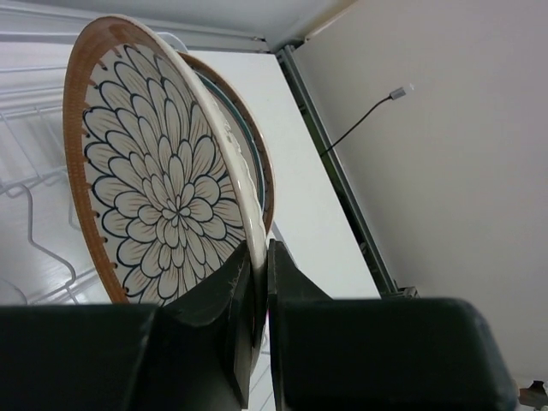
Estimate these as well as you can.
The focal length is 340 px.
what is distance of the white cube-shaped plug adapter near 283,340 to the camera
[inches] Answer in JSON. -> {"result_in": null}
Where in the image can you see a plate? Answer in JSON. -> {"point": [163, 196]}
